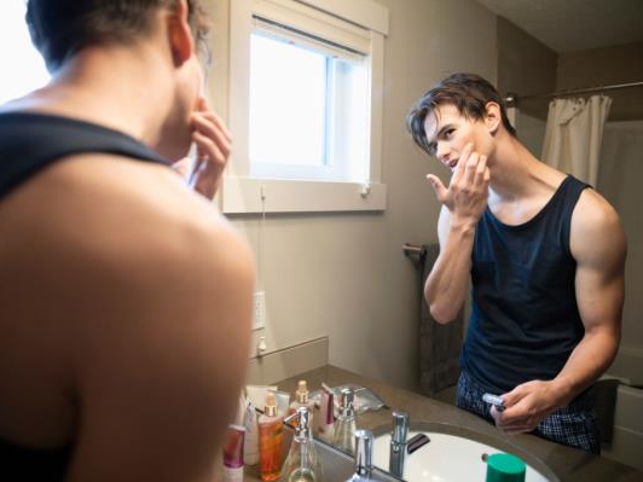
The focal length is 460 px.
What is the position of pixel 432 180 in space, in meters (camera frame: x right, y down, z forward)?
(0.24, -0.13, 1.01)

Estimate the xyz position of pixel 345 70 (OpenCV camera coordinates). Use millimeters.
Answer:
(66, -482, 1301)

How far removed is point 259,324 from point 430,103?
2.17ft

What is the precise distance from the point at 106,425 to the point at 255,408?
28.2 inches

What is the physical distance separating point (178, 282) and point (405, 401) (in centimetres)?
95

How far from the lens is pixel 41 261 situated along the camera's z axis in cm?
25

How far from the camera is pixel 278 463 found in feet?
2.85

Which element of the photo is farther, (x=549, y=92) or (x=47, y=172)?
(x=549, y=92)

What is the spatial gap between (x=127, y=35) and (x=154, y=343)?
25cm

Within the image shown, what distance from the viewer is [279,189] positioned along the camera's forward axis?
1.11 metres

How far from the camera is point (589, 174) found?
68.0 inches

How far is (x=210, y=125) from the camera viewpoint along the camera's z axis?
52 centimetres

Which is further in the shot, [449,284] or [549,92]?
[549,92]

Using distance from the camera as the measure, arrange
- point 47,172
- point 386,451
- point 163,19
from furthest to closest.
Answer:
point 386,451 > point 163,19 > point 47,172

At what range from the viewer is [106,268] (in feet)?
0.81

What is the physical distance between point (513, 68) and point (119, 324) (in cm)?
188

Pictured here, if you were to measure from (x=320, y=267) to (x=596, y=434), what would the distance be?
0.72 m

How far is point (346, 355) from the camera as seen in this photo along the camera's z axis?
4.34 ft

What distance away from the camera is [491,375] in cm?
103

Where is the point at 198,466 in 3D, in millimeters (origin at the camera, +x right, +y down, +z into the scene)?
(-80, 147, 296)

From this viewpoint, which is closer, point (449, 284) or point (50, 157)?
point (50, 157)

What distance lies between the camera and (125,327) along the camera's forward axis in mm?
253

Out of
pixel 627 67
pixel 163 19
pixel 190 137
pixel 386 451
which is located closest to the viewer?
pixel 163 19
